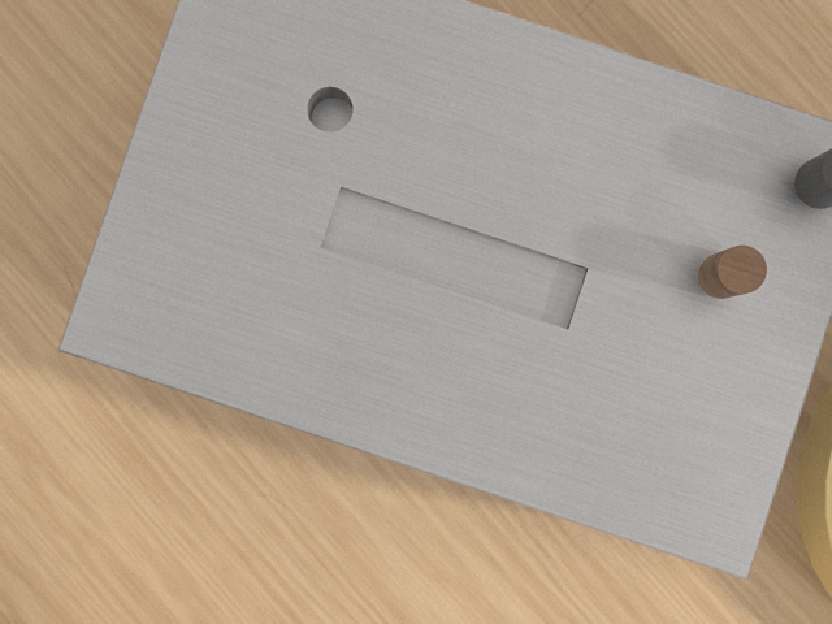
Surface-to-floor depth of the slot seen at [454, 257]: 0.4 centimeters
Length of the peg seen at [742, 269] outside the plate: 1.8 centimeters
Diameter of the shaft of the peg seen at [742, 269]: 1.0 centimeters
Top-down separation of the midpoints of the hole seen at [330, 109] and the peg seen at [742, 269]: 9.3 centimeters
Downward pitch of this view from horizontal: 87°
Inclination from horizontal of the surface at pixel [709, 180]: 0°
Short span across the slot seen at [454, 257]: 1.4 centimeters
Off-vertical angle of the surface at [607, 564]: 90°
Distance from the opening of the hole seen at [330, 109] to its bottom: 1.2 centimeters
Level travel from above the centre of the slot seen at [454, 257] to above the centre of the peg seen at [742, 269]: 5.8 centimeters
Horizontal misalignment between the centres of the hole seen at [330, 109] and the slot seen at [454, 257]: 4.3 centimeters
